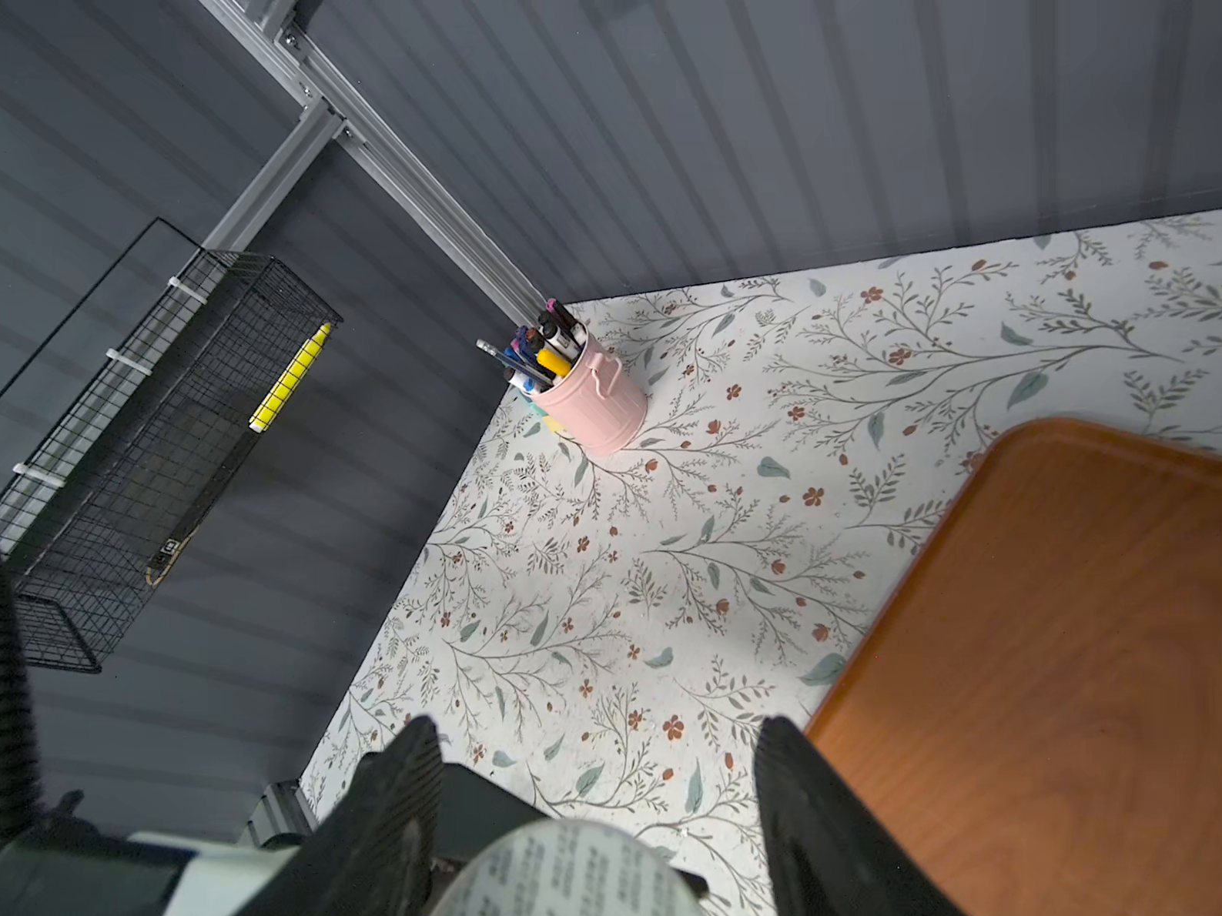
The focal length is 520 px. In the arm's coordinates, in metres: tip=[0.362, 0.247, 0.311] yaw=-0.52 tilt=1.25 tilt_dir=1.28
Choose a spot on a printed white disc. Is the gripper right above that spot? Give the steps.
Printed white disc: pixel (567, 876)
Spot straight below the gripper: (918, 875)
Error right in the picture ~ -0.008 m
Error up in the picture ~ -0.017 m
Picture right, in the arm's axes = (cos(yaw), sin(yaw)) = (cos(-0.52), sin(-0.52)) = (0.868, -0.497)
Picture up, in the arm's axes = (-sin(yaw), cos(yaw)) = (0.497, 0.868)
Move = error right * picture right + error up * picture up = -0.008 * (0.868, -0.497) + (-0.017) * (0.497, 0.868) = (-0.015, -0.011) m
New position = tip + move = (0.362, 0.247) + (-0.015, -0.011) = (0.347, 0.236) m
Length of the move = sqrt((-0.015)**2 + (-0.011)**2) = 0.019 m
Lined up (within 0.02 m)? 0.019 < 0.02, so yes
